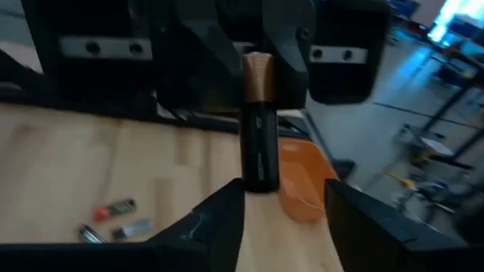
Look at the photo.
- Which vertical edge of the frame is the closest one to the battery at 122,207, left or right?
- left
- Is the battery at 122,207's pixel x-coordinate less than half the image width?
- yes
